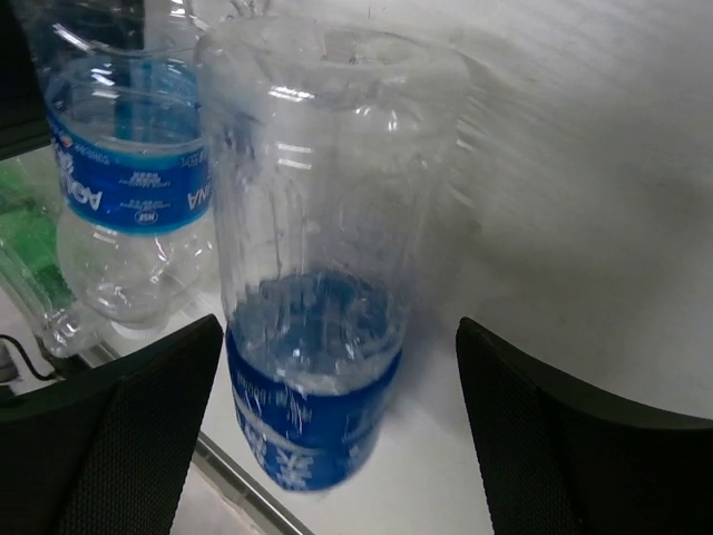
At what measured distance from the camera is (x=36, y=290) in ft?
0.978

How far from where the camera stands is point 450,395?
0.179 meters

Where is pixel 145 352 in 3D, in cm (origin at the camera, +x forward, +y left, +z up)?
(10.8, 5.3, -1.9)

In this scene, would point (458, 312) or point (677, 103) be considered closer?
point (677, 103)

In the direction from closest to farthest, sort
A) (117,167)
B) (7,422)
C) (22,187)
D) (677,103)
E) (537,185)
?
(7,422) → (677,103) → (537,185) → (117,167) → (22,187)

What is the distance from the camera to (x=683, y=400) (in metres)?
0.125

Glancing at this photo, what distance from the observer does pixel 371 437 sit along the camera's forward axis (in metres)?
0.164

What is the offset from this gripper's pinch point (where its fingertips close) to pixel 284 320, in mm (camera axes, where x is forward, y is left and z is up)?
(-7, 17, 2)

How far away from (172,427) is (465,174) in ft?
0.350

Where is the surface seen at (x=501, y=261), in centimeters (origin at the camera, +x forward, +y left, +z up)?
(13.7, -4.5, 0.4)

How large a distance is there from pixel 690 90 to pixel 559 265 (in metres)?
0.052

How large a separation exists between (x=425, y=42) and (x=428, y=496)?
207mm

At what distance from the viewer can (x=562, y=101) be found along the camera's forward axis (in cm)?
10.6

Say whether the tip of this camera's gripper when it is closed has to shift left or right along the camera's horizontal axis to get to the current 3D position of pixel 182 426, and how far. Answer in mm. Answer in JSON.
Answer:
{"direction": "left", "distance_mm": 41}

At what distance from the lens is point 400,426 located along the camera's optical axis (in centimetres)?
20.8

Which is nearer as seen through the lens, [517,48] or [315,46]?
[517,48]

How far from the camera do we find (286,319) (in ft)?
0.466

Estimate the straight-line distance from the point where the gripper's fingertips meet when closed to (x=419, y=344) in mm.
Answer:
42

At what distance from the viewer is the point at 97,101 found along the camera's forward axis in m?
0.137

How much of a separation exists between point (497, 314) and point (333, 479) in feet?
0.281

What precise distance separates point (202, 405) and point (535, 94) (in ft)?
0.419

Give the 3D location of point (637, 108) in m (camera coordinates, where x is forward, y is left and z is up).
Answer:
(0.098, -0.064, 0.038)

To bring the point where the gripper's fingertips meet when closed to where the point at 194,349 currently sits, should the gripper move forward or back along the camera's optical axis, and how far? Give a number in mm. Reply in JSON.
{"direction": "back", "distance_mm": 24}

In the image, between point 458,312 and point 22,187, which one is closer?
point 458,312

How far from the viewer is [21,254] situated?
0.306m

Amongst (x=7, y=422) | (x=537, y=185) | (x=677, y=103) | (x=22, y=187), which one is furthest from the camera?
(x=22, y=187)

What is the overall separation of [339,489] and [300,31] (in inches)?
10.05
